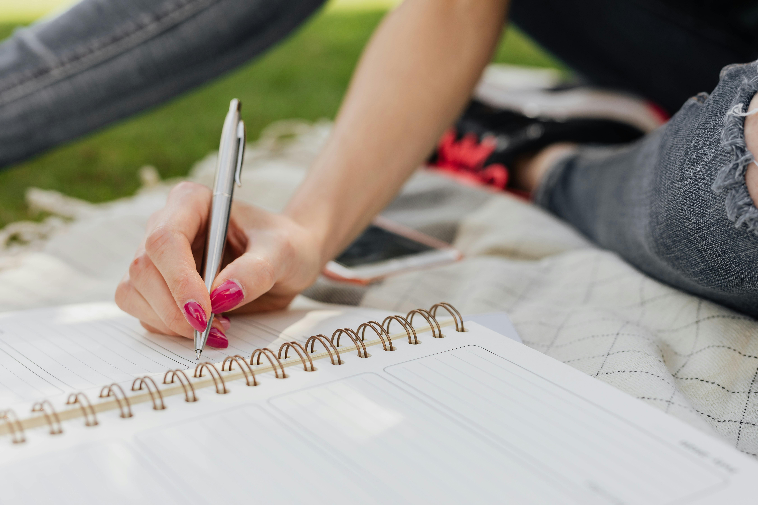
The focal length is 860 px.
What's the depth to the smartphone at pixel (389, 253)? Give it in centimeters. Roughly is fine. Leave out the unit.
61

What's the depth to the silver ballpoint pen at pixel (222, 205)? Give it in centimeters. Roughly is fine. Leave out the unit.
43

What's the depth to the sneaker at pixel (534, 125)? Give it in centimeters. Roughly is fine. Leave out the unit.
82

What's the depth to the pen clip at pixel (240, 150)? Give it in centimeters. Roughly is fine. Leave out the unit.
46

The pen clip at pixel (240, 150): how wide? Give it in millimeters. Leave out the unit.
4

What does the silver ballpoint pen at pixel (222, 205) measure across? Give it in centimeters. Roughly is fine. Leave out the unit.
1

